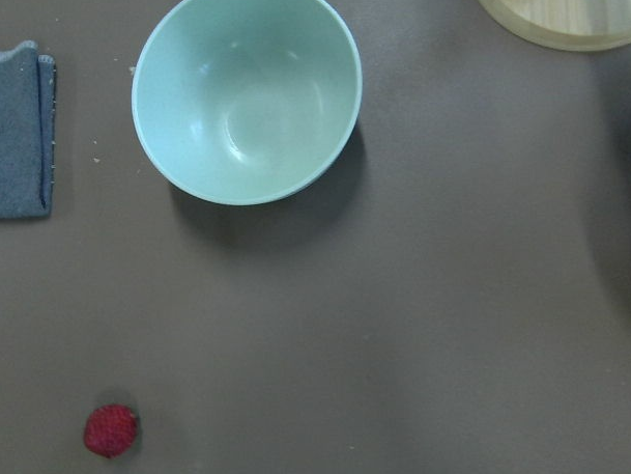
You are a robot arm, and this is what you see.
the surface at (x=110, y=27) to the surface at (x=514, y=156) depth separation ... 4.9 centimetres
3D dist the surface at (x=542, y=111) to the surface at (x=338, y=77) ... 13.2 centimetres
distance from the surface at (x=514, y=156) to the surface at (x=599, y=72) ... 7.5 centimetres
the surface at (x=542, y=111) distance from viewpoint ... 30.2 centimetres
